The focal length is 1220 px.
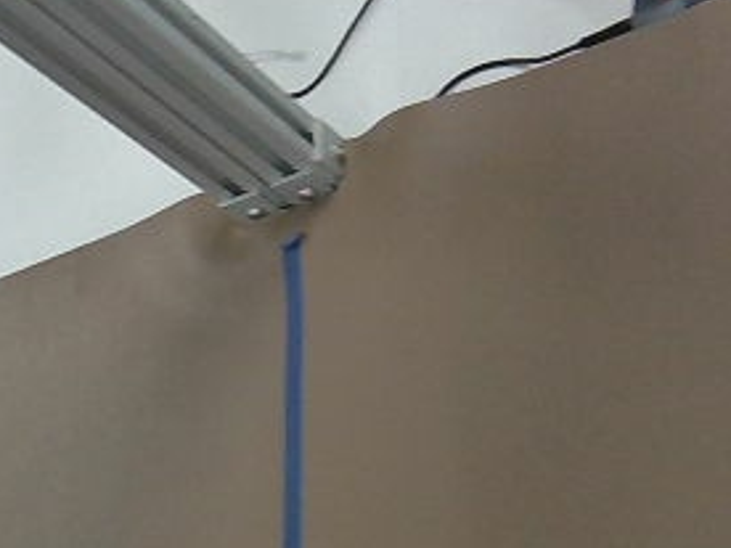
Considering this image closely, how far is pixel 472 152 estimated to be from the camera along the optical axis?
60.8 centimetres

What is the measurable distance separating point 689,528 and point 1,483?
0.397 metres

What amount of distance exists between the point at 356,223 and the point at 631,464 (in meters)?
0.195

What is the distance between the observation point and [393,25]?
827 mm

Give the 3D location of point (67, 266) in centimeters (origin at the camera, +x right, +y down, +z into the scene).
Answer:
(-18.3, -0.5, 74.0)

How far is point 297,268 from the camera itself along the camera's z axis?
638 millimetres

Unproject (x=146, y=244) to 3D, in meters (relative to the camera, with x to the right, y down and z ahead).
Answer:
(-0.127, -0.017, 0.706)

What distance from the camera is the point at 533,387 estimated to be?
53.9 cm

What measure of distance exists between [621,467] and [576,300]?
0.079 metres

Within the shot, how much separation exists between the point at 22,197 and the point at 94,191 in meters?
0.083

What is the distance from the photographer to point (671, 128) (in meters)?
0.557

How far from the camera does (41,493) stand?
67.3cm

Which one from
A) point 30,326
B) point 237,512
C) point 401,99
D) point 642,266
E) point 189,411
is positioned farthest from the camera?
point 401,99

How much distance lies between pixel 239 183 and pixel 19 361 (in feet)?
0.658

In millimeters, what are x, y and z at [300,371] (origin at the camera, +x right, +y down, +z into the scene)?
(-32, 49, 609)

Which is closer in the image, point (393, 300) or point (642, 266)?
point (642, 266)

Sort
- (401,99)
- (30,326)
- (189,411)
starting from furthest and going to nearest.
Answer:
1. (401,99)
2. (30,326)
3. (189,411)

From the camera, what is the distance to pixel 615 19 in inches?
28.77

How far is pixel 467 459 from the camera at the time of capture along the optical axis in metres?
0.541

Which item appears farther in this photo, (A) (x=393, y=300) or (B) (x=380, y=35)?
(B) (x=380, y=35)

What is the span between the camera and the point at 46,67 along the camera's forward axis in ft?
1.776

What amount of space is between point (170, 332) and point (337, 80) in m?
0.248

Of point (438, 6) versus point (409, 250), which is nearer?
point (409, 250)
